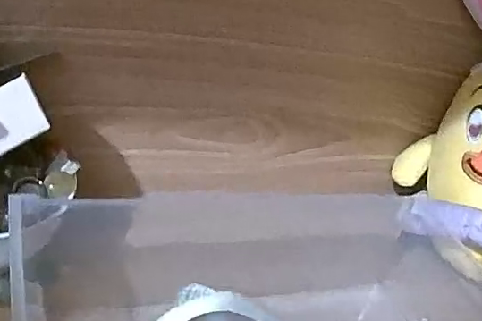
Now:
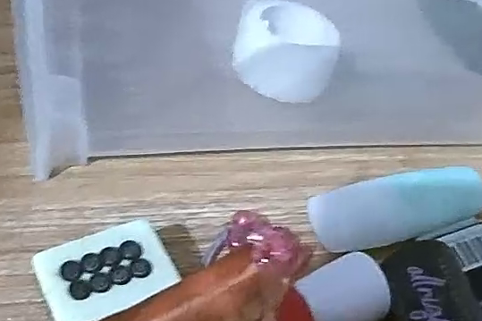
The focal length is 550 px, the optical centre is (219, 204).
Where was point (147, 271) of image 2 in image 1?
out of view
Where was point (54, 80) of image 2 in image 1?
out of view
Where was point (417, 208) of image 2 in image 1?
out of view
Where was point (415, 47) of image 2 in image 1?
out of view
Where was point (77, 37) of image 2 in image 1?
out of view
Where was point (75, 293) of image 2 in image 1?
out of view
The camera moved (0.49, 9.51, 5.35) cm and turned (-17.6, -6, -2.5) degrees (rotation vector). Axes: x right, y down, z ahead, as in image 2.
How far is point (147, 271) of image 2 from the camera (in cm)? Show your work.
Same point in image 1: out of view, so can't triangulate
Depth by eye ≈ 14.0 cm
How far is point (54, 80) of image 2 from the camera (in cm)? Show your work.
Same point in image 1: out of view, so can't triangulate
Depth by eye ≈ 14.5 cm
